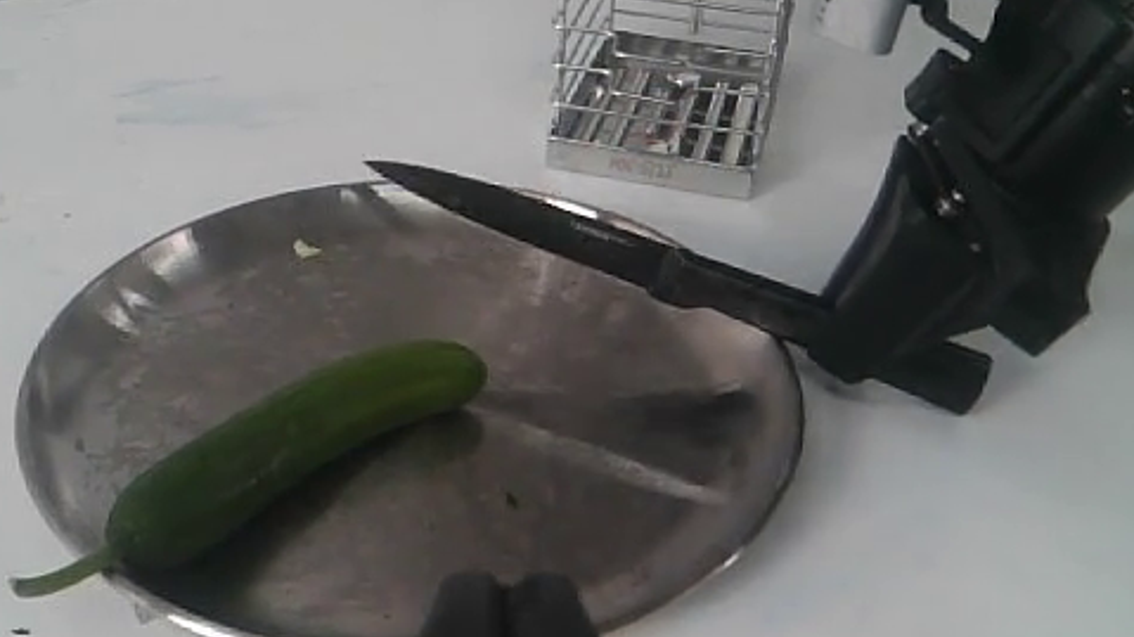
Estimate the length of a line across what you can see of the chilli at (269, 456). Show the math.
True size ≈ 15.5 cm
Edges: (25, 598), (459, 346)
Size in the image = √((459 - 25)² + (598 - 346)²) = 502 px
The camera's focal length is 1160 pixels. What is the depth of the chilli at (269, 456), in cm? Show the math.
Distance from the camera = focal length · true size / size in the image = 1160 · 15.5 / 502 = 35.8 cm
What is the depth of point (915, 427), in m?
0.402
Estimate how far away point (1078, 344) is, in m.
0.451
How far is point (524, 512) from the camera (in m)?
0.356
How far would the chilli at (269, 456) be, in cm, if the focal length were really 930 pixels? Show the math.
Distance from the camera = focal length · true size / size in the image = 930 · 15.5 / 502 = 28.7 cm
